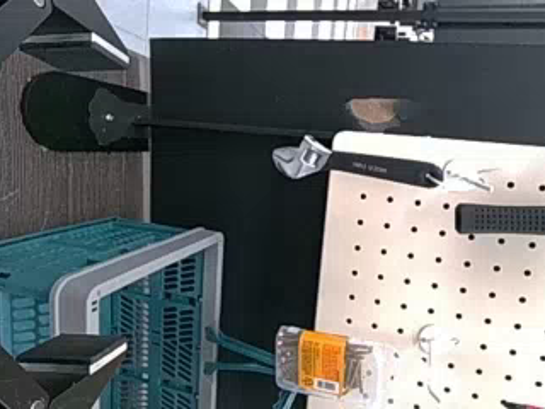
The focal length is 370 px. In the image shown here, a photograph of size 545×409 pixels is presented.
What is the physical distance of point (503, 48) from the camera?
35.8 centimetres

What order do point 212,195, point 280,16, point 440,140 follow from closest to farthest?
point 440,140 < point 212,195 < point 280,16

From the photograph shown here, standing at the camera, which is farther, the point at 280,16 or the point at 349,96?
the point at 280,16

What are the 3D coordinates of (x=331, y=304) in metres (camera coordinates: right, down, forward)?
(0.069, 0.117, 0.427)

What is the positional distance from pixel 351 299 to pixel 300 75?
10.63 inches

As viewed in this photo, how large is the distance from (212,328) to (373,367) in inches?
8.18

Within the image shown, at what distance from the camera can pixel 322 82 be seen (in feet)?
1.409

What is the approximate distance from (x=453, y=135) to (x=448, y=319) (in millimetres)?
202

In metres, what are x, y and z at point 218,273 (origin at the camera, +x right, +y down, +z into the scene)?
(-0.063, 0.083, 0.449)

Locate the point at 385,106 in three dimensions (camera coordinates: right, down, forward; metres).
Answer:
(0.129, -0.111, 0.408)

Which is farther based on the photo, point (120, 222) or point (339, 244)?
point (120, 222)

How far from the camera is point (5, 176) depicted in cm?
35.8

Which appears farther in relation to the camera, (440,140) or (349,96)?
(349,96)

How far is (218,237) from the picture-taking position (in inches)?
16.82

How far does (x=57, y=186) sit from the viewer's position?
1.329ft

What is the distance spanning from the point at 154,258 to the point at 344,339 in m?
0.184

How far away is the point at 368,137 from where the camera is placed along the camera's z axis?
389 mm

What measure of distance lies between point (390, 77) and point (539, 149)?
169mm

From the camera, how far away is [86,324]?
0.796 feet

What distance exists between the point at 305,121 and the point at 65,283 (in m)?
0.300

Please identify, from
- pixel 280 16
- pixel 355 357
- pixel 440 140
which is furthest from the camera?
pixel 280 16

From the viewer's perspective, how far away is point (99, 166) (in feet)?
1.484

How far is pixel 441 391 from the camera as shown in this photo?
0.396m
